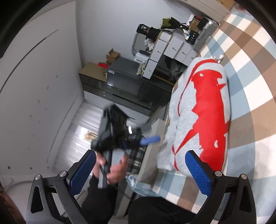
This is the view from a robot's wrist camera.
[request] What's the distance to point column 115, row 96 from the camera position?
[reply] 2.73m
[request] Which is the more faraway one, point column 69, row 57 or point column 100, row 92?
[reply] point column 100, row 92
[request] How far does the camera sit from point column 134, row 64?
[reply] 1.99m
